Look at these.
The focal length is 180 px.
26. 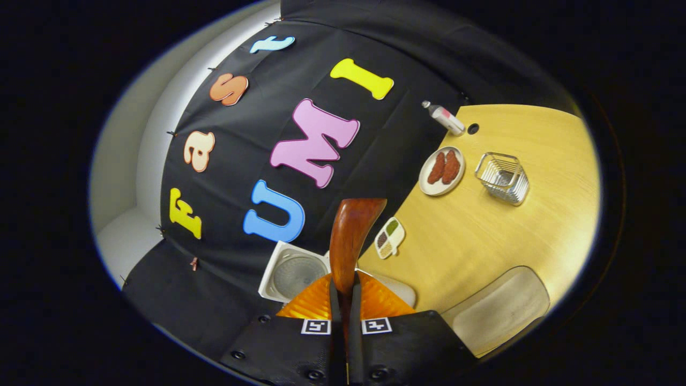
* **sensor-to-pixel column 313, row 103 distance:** 62.2 centimetres
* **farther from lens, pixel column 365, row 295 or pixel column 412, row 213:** Pixel column 412, row 213
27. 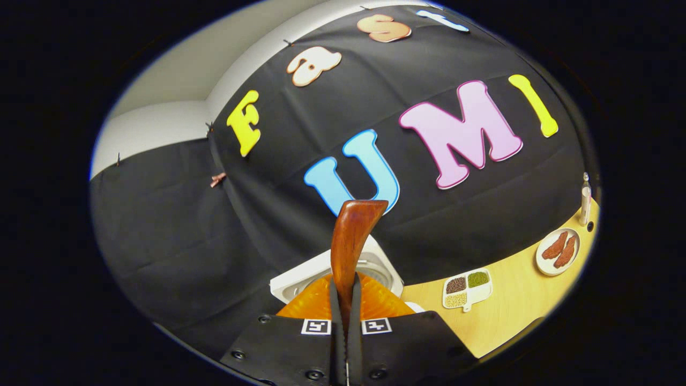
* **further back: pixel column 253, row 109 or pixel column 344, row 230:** Pixel column 253, row 109
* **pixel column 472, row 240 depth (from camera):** 46.7 centimetres
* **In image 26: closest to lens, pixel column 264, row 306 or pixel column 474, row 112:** Pixel column 474, row 112
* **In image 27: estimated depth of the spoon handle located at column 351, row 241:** 10.2 centimetres
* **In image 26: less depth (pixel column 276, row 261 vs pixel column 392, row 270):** Pixel column 276, row 261
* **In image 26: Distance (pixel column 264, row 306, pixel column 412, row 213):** 114.5 centimetres
